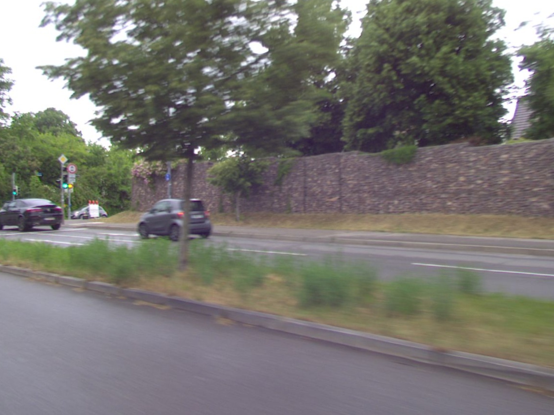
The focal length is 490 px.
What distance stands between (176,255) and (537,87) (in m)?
18.0

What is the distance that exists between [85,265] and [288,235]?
1075 centimetres

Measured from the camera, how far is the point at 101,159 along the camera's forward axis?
67990mm

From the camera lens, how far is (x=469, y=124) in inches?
843

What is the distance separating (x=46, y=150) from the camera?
181 ft

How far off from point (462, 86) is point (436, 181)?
4.63 m

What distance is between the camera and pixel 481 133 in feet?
71.5

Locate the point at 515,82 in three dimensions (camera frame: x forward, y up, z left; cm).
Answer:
(2419, 607, -1183)

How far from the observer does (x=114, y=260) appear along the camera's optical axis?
9428 millimetres

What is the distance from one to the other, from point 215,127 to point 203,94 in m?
0.49

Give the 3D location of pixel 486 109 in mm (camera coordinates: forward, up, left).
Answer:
(22106, 4353, -9493)

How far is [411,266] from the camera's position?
1106 cm

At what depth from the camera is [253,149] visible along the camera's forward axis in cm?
835

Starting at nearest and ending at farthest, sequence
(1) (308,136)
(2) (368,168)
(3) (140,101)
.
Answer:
1. (3) (140,101)
2. (1) (308,136)
3. (2) (368,168)

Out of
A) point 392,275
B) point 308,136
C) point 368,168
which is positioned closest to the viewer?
point 308,136

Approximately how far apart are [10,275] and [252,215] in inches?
673

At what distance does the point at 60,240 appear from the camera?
2064cm

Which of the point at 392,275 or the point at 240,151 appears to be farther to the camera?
the point at 392,275

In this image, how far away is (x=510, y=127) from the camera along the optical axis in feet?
75.8

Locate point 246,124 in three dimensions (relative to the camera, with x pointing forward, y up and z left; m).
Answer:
(7.57, 1.27, 0.48)

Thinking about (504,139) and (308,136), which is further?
(504,139)

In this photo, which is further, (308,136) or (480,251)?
(480,251)

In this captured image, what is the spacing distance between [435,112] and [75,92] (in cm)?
1683
